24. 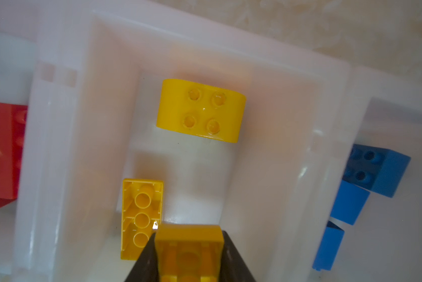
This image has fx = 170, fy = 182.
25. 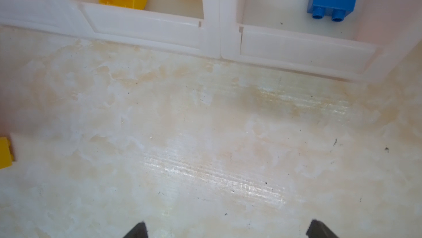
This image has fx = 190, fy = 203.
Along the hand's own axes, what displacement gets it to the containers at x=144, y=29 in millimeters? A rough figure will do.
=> 62 left, 81 up and 100 forward
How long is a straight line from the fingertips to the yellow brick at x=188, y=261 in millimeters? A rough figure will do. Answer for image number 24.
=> 18
